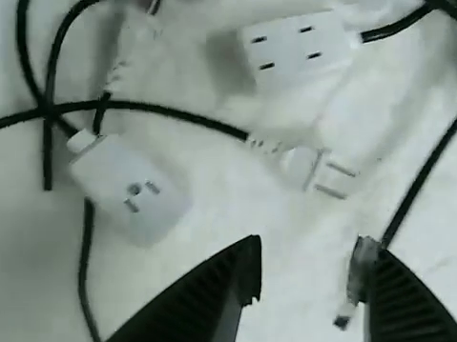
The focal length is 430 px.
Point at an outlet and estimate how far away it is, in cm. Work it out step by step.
Position in the image: (292, 50)
Opposite edges: (247, 62), (350, 32)
Apparent size = sqrt((350 - 247)^2 + (62 - 32)^2) = 107 px
Real size ≈ 4.9 cm
Depth = focal length * real size / apparent size = 430 * 4.9 / 107 = 19.7 cm
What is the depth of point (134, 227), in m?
0.206
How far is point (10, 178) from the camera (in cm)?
20.2
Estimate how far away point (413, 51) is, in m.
0.220
